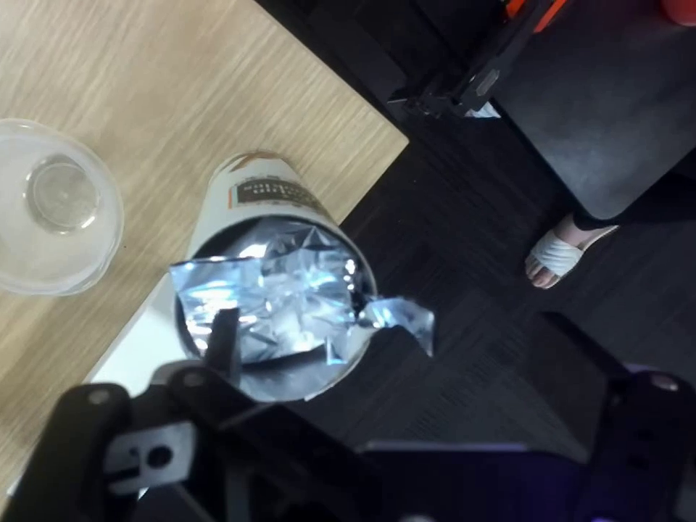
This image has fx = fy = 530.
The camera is 37.1 cm above the tabletop.
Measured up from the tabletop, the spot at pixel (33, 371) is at 0.0 cm.
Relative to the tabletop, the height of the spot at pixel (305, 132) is 0.0 cm.
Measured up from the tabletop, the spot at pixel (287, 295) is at 20.4 cm.
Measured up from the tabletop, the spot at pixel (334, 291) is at 20.6 cm.
